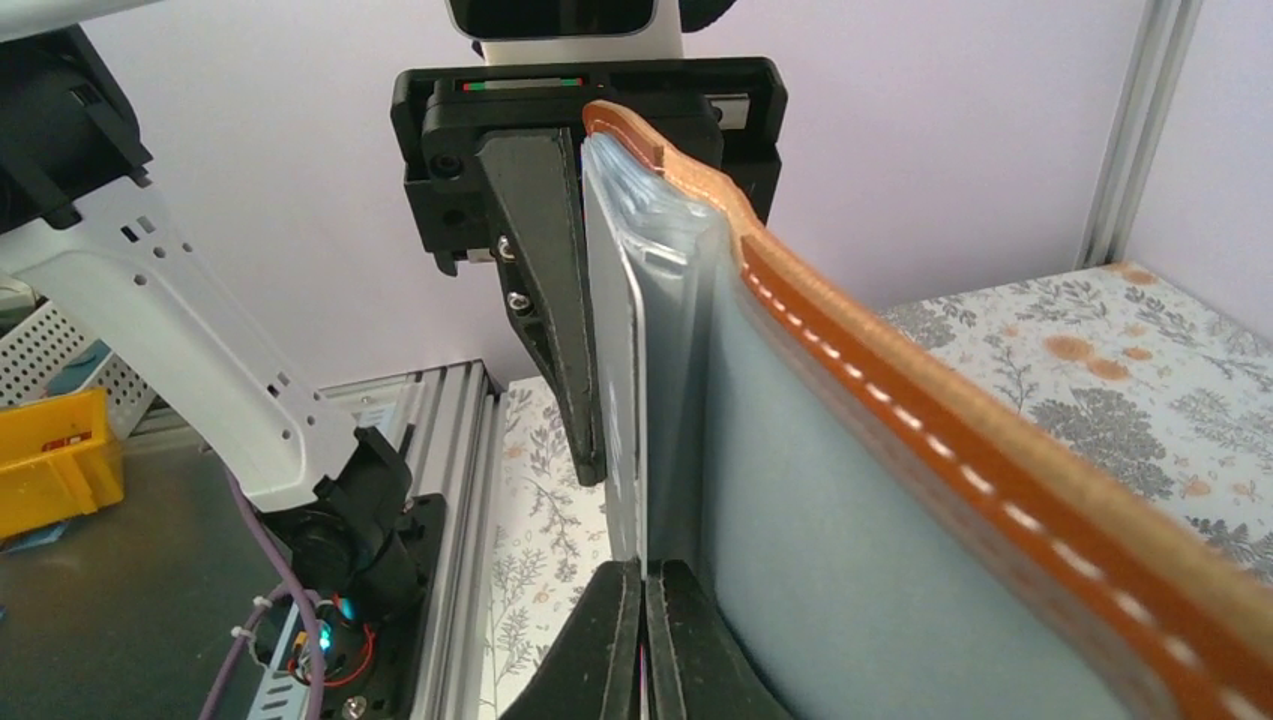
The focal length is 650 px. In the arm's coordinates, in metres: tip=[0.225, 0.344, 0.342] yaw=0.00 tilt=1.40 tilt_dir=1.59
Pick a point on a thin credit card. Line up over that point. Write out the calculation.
Thin credit card: pixel (637, 435)
Going straight down, the gripper lands at: (652, 594)
Error right in the picture: about 0.001 m
Error up in the picture: about 0.008 m
Picture right, in the arm's axes = (cos(yaw), sin(yaw)) = (cos(0.00), sin(0.00)) = (1.000, 0.000)
Picture up, in the arm's axes = (-sin(yaw), cos(yaw)) = (0.000, 1.000)
Move = error right * picture right + error up * picture up = 0.001 * (1.000, 0.000) + 0.008 * (0.000, 1.000) = (0.001, 0.008) m
New position = tip + move = (0.225, 0.344) + (0.001, 0.008) = (0.226, 0.352) m
Length of the move = sqrt(0.001^2 + 0.008^2) = 0.008 m
Lined up before moving (within 0.02 m)? 0.008 < 0.02, so yes
